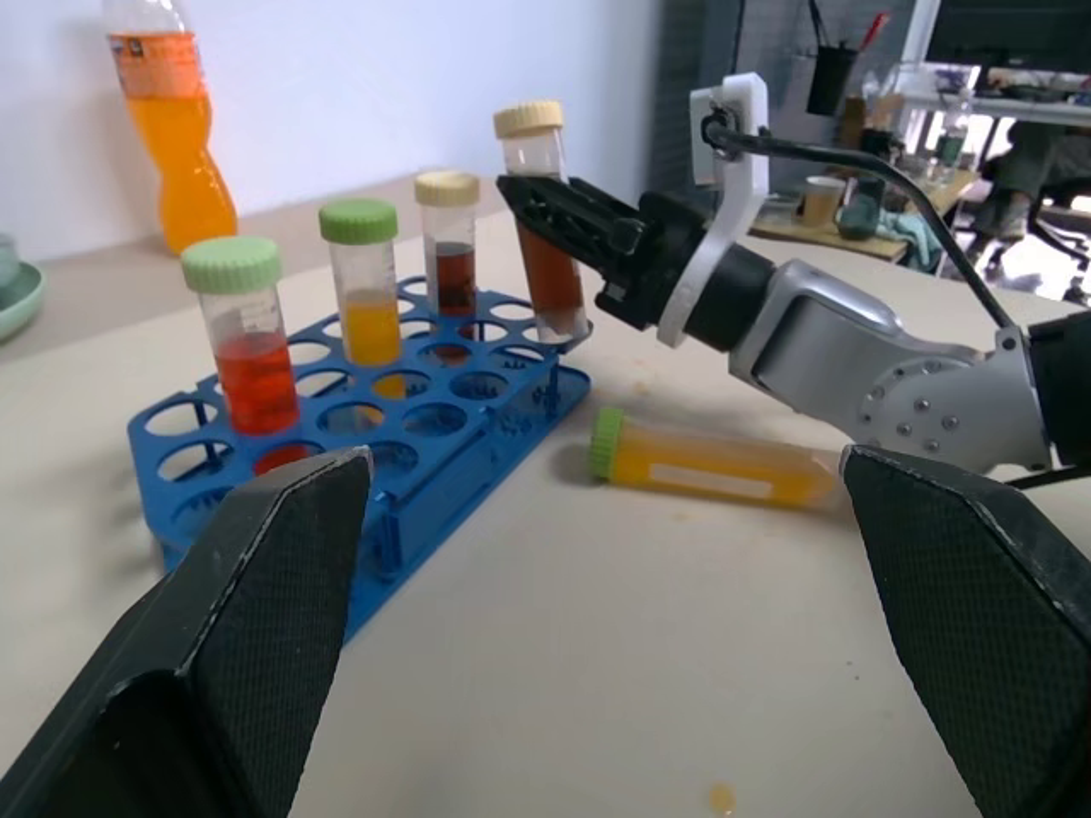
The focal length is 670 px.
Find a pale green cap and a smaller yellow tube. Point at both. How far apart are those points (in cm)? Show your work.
Pale green cap: pixel (611, 418), depth ≈ 32.0 cm
Smaller yellow tube: pixel (638, 455), depth ≈ 31.8 cm
Offset in the image plane ≈ 2.2 cm
Depth offset = 32.0 - 31.8 = 0.2 cm
Total distance = √(offset in the image plane² + depth offset²) = √(2.2² + 0.2²) = 2.2 cm
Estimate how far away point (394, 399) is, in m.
0.33
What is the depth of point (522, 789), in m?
0.20
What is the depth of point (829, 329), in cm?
28.7
